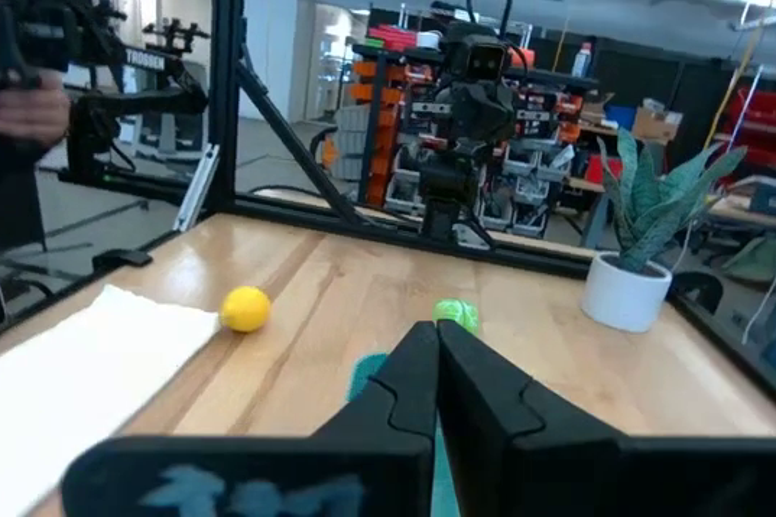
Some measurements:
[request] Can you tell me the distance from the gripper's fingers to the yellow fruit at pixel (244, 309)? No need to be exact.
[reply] About 0.32 m from the yellow fruit at pixel (244, 309).
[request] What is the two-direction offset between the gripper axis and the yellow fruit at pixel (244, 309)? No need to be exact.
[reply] The in-plane displacement from the gripper axis to the yellow fruit at pixel (244, 309) amounts to 0.13 m to the left and 0.13 m down.
